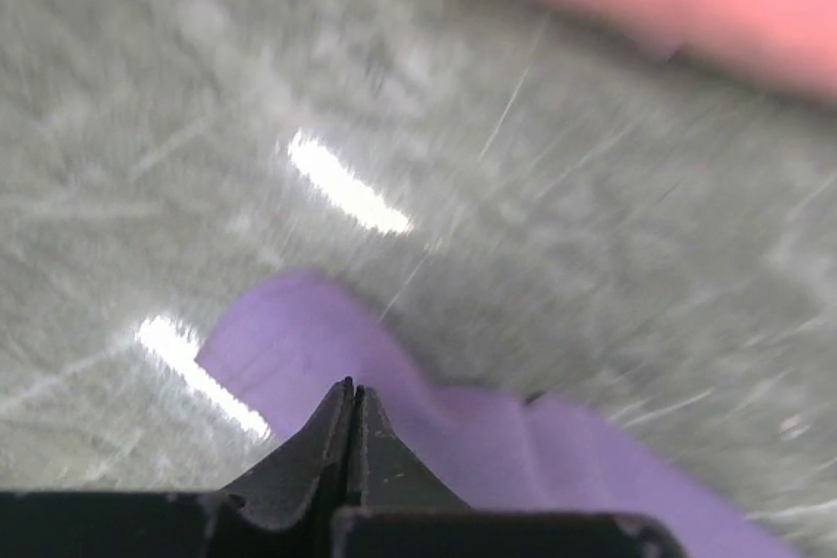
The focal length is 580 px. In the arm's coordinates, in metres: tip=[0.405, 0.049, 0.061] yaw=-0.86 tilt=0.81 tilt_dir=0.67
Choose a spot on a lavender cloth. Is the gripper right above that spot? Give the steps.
Lavender cloth: at (295, 334)
Spot straight below the gripper: (357, 376)
Offset right in the picture ≈ -0.020 m
Offset up in the picture ≈ 0.013 m
Picture right, in the arm's axes = (cos(yaw), sin(yaw)) = (cos(-0.86), sin(-0.86)) = (0.652, -0.758)
Picture up, in the arm's axes = (-sin(yaw), cos(yaw)) = (0.758, 0.652)
Move = offset right * picture right + offset up * picture up = -0.020 * (0.652, -0.758) + 0.013 * (0.758, 0.652) = (-0.003, 0.024) m
New position = tip + move = (0.405, 0.049) + (-0.003, 0.024) = (0.402, 0.073) m
Distance to move = sqrt((-0.003)^2 + 0.024^2) = 0.024 m
Lined up (within 0.02 m)? 0.024 >= 0.02, so no
